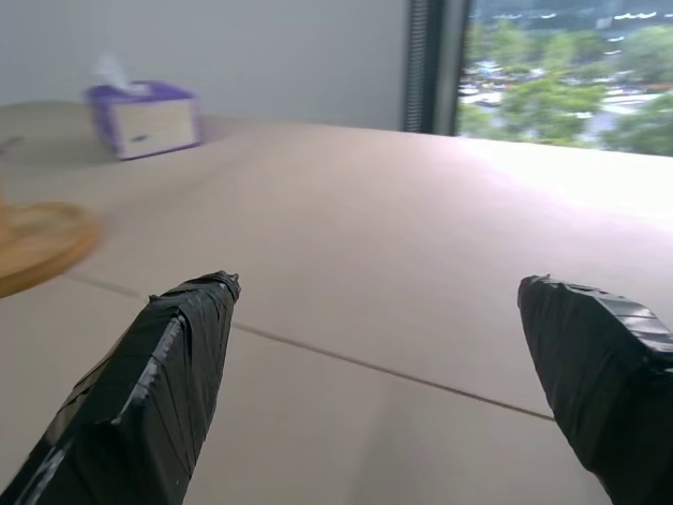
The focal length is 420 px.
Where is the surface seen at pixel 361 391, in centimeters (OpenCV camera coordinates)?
(1.0, 5.8, 17.6)

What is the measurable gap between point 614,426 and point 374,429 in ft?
0.338

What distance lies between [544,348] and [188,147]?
495 millimetres

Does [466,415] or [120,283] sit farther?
[120,283]

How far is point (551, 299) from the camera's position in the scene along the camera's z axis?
88 millimetres

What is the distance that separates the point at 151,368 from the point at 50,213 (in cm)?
33.2

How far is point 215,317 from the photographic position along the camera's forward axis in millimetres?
87

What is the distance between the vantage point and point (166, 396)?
63 mm

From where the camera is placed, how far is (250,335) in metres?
0.212

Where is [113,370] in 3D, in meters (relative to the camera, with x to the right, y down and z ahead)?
(-0.032, 0.017, 0.060)

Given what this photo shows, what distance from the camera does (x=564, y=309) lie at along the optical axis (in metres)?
0.083

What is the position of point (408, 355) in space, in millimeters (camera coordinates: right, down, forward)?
(33, 47, 194)

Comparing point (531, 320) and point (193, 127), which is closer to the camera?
point (531, 320)

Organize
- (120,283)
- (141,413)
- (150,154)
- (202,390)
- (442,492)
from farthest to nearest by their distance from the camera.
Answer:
(150,154), (120,283), (442,492), (202,390), (141,413)

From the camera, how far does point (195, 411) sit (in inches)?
2.92

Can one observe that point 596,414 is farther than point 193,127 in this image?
No

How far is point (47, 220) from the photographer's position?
0.315m

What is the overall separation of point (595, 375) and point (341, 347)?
138 millimetres

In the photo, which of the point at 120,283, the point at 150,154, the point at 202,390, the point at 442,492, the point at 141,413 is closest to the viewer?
the point at 141,413

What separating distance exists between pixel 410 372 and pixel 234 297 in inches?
4.31

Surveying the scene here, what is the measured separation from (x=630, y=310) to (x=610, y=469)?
0.086 ft

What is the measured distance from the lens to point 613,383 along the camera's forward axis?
67mm

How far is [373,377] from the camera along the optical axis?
0.600 ft
